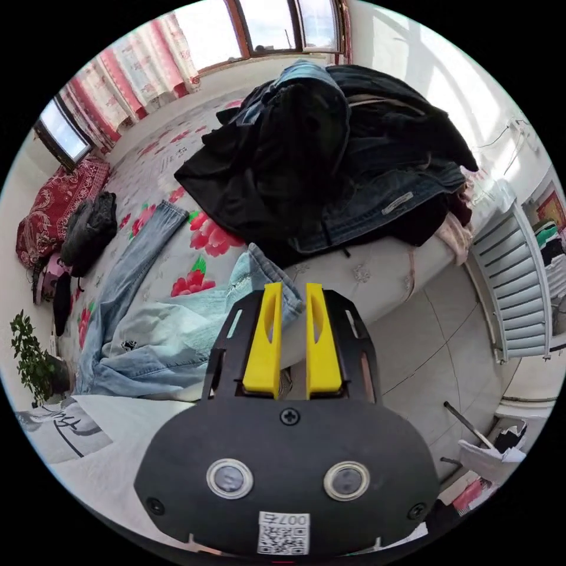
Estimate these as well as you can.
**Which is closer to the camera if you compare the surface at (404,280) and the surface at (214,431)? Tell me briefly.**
It's the surface at (214,431).

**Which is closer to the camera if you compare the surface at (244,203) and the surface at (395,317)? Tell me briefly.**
It's the surface at (244,203).

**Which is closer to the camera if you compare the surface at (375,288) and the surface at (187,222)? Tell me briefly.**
It's the surface at (375,288).

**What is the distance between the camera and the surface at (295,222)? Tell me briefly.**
It's 10.9 in away.

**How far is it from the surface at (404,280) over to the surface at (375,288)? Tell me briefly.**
Roughly 3.3 in.

